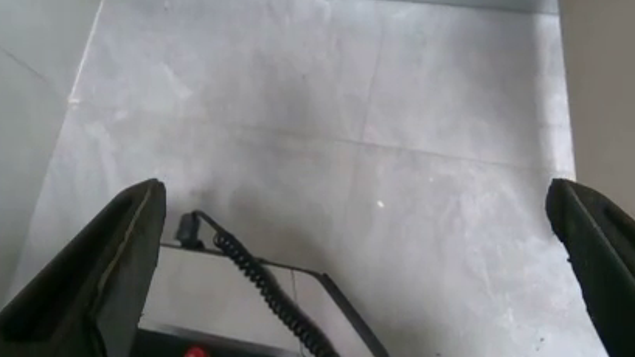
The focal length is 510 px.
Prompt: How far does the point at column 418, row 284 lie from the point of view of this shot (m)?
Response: 0.762

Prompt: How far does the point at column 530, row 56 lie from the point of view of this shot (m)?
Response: 0.829

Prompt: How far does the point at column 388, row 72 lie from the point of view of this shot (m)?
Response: 0.863

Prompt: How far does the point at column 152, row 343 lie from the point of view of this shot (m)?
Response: 0.569

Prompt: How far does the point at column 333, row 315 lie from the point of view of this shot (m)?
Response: 0.542

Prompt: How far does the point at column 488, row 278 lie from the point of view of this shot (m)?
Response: 0.747

